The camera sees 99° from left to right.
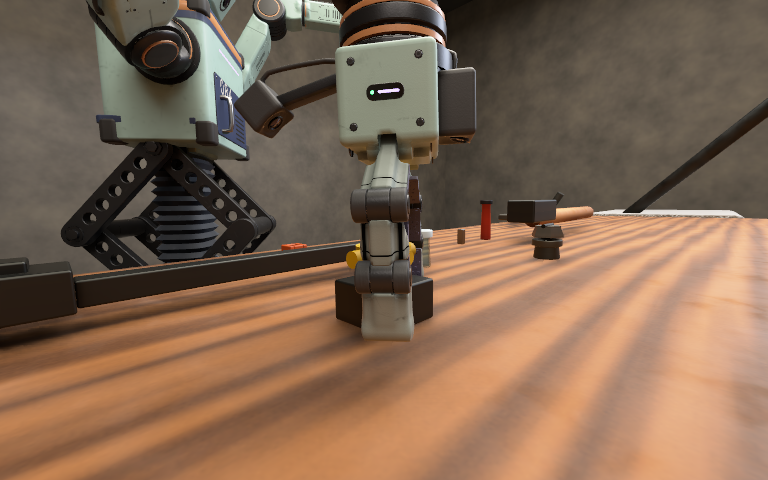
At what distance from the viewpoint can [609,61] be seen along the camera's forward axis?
3.05m

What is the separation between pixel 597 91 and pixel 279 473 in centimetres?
397.4

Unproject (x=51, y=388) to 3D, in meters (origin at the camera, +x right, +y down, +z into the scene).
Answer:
(-0.158, 0.070, 0.155)

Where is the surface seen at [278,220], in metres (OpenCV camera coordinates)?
(-0.887, -0.164, 2.750)

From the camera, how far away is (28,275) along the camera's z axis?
0.20m

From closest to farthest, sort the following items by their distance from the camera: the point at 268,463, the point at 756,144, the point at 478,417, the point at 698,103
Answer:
the point at 268,463 < the point at 478,417 < the point at 756,144 < the point at 698,103

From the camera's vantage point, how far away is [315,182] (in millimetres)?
2980

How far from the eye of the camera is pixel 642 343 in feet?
0.64

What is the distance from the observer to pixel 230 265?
0.971ft

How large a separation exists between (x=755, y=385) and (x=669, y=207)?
3577 mm

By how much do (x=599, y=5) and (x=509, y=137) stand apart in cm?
136.3

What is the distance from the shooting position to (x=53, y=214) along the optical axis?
5.912 ft

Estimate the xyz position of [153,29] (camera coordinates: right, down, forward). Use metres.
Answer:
(-0.361, -0.330, 0.512)

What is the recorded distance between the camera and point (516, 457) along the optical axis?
110 mm

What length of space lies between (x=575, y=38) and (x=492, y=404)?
414.1 cm

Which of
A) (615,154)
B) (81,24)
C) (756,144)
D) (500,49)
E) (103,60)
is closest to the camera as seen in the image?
(103,60)

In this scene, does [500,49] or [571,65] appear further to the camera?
[500,49]

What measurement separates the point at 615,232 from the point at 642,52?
3.12 meters

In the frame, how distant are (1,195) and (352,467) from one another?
8.214 feet

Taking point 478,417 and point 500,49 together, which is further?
point 500,49

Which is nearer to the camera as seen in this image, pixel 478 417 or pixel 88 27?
pixel 478 417

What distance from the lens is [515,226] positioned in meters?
1.06

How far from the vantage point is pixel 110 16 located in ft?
1.50
